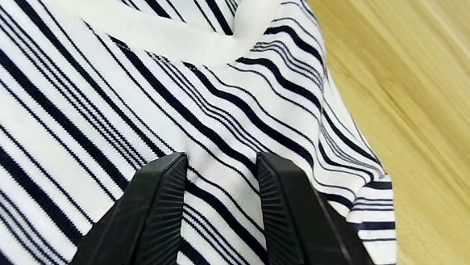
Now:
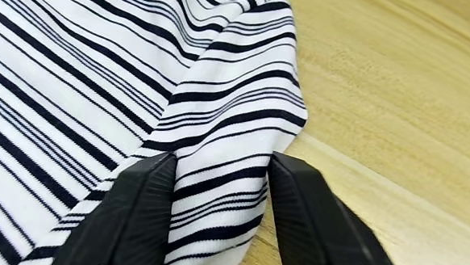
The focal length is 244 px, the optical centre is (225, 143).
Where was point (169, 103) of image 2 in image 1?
moved
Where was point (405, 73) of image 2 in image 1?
[454, 259]
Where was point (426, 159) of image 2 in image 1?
out of view
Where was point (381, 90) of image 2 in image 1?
out of view
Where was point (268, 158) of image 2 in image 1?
on the gripper
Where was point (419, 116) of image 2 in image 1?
out of view
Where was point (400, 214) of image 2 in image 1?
out of view
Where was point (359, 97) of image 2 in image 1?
out of view
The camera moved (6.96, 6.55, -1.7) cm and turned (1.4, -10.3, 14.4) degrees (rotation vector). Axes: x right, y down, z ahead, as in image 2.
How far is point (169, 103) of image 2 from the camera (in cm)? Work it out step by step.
Same point in image 1: it moved, so can't triangulate
Depth by eye ≈ 10.5 cm
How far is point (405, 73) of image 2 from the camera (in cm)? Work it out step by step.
Same point in image 1: (454, 259)
Lens distortion: small
Corrected for the turn = (454, 259) rotated by (-1.4, 10.3, -14.4) degrees = (589, 213)
Shift in x = 589 - 405 = 184 px
Pixels from centre = 589 - 225 = 364 px
Depth = (focal length · move right - pixels from centre · move ahead) / shift = (244 · 6.96 - 364 · (-1.7)) / 184 = (1698.24 - (-618.8)) / 184 = 2317.04 / 184 = 12.6 cm
